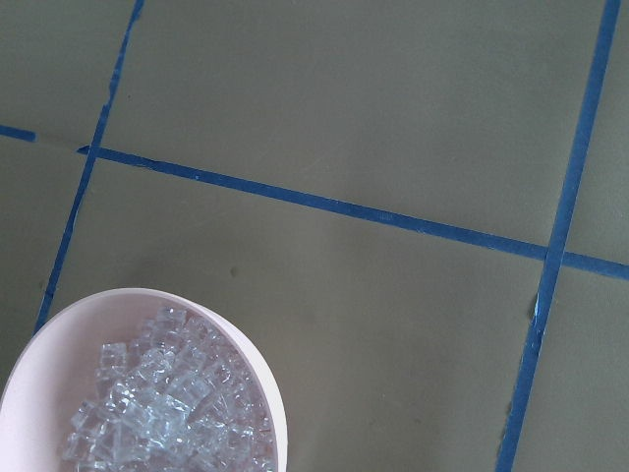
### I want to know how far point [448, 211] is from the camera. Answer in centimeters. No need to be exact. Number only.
34

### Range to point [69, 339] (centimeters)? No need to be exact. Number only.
32

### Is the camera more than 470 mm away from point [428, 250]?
no

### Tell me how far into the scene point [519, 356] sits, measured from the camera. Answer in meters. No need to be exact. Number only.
0.32

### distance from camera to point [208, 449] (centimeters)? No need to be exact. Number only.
32

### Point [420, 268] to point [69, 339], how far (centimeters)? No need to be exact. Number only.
26

